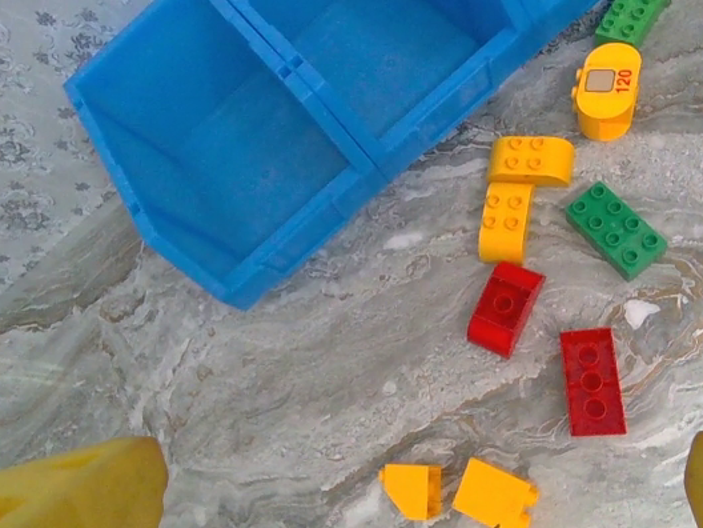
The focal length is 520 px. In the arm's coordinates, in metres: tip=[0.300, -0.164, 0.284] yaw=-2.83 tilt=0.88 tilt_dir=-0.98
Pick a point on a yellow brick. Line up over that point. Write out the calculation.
Yellow brick: pixel (537, 160)
Spot straight below the gripper: (558, 475)
Error right in the image ~ 0.009 m (as if seen from straight overhead; perspective puts the point's pixel left of the landing spot)
Error up in the image ~ 0.213 m
Image right, in the arm's axes = (cos(yaw), sin(yaw)) = (cos(-2.83), sin(-2.83)) = (-0.952, -0.307)
Image up, in the arm's axes = (-sin(yaw), cos(yaw)) = (0.307, -0.952)
Move = error right * image right + error up * image up = 0.009 * (-0.952, -0.307) + 0.213 * (0.307, -0.952) = (0.057, -0.206) m
Target = tip + move = (0.300, -0.164) + (0.057, -0.206) = (0.357, -0.370) m
Length of the move = sqrt(0.057**2 + (-0.206)**2) = 0.214 m
Lined up already (within 0.02 m)? 0.214 >= 0.02, so no
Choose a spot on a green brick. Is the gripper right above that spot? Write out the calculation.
Green brick: pixel (602, 219)
Spot straight below the gripper: (558, 475)
Error right in the image ~ 0.047 m
Error up in the image ~ 0.159 m
Image right, in the arm's axes = (cos(yaw), sin(yaw)) = (cos(-2.83), sin(-2.83)) = (-0.952, -0.307)
Image up, in the arm's axes = (-sin(yaw), cos(yaw)) = (0.307, -0.952)
Move = error right * image right + error up * image up = 0.047 * (-0.952, -0.307) + 0.159 * (0.307, -0.952) = (0.004, -0.166) m
Target = tip + move = (0.300, -0.164) + (0.004, -0.166) = (0.304, -0.330) m
Length of the move = sqrt(0.004**2 + (-0.166)**2) = 0.166 m
Lined up (within 0.02 m)? 0.166 >= 0.02, so no
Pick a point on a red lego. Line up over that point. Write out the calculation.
Red lego: pixel (510, 292)
Spot straight below the gripper: (558, 475)
Error right in the image ~ -0.018 m
Error up in the image ~ 0.116 m
Image right, in the arm's axes = (cos(yaw), sin(yaw)) = (cos(-2.83), sin(-2.83)) = (-0.952, -0.307)
Image up, in the arm's axes = (-sin(yaw), cos(yaw)) = (0.307, -0.952)
Move = error right * image right + error up * image up = -0.018 * (-0.952, -0.307) + 0.116 * (0.307, -0.952) = (0.053, -0.105) m
Target = tip + move = (0.300, -0.164) + (0.053, -0.105) = (0.353, -0.269) m
Length of the move = sqrt(0.053**2 + (-0.105)**2) = 0.118 m
Lined up already (within 0.02 m)? 0.118 >= 0.02, so no
